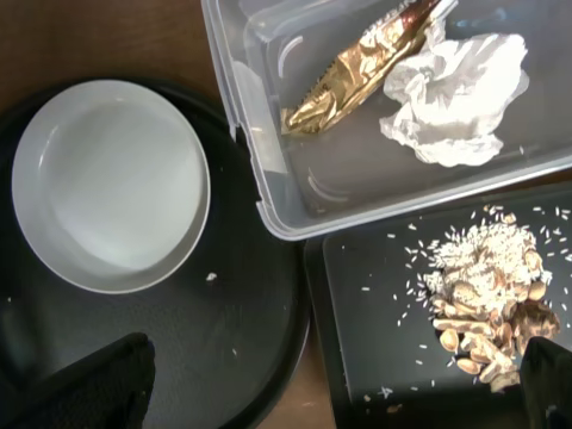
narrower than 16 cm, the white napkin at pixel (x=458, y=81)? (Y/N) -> Y
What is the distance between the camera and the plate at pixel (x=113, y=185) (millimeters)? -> 356 mm, roughly.
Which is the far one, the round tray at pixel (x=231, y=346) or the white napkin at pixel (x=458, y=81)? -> Looks like the round tray.
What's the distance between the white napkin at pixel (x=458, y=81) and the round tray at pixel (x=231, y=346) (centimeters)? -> Approximately 29.3 cm.
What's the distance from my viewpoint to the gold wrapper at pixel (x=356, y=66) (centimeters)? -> I'd estimate 30.8 cm.
